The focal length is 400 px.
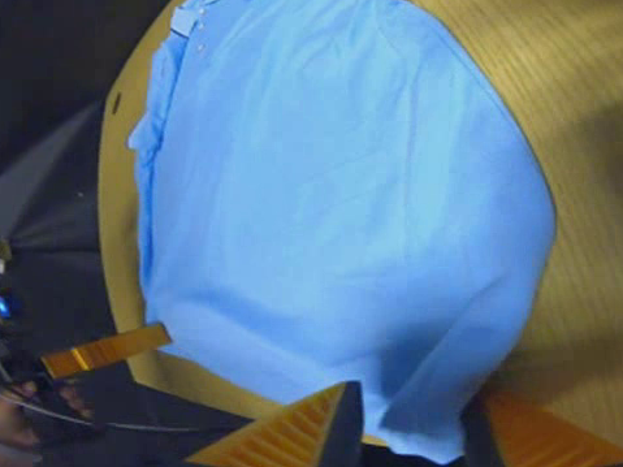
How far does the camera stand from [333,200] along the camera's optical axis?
19.2 cm

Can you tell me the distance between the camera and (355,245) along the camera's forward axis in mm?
180

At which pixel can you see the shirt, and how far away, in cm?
(329,189), 19.4 cm

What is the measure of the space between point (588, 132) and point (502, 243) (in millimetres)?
58

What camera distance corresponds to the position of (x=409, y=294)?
158 millimetres

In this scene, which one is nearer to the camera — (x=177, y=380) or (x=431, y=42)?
(x=431, y=42)

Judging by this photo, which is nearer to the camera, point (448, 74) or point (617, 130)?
point (617, 130)

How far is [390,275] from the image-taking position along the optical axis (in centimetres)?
16.5

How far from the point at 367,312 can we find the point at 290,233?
0.07 metres

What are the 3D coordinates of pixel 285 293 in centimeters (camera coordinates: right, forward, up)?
(-1.5, 21.4, -3.7)

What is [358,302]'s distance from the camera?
0.581 feet

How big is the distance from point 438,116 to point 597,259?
90 mm

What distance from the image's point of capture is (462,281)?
14.0 cm

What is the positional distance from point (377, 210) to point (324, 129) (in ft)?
0.20

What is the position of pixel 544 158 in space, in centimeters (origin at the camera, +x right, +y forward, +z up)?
(8.2, 12.2, 3.2)

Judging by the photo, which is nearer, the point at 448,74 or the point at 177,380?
the point at 448,74

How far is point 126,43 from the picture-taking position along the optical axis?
58.8cm

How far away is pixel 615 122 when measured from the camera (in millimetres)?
101
